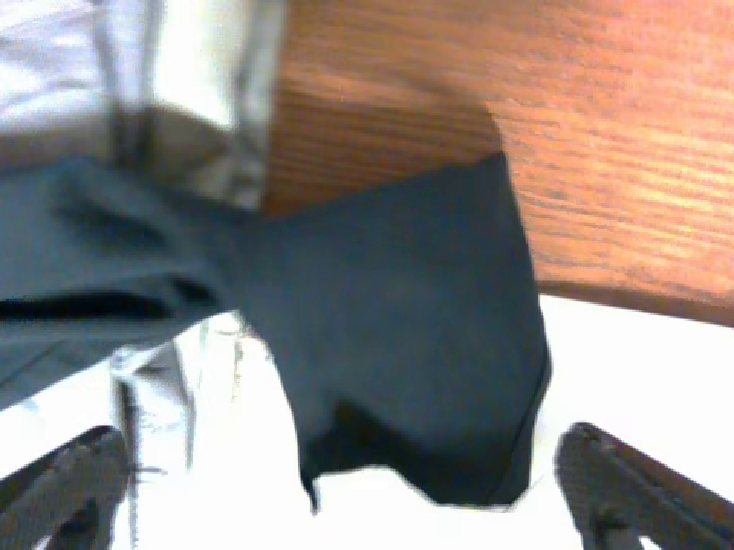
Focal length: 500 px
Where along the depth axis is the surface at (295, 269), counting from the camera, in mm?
196 millimetres

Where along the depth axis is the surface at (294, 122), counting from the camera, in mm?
200 millimetres

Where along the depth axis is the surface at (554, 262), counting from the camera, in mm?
213 millimetres

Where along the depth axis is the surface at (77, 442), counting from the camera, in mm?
80 millimetres

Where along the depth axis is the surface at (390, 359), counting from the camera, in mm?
209 millimetres

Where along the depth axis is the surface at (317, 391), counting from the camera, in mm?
212 millimetres

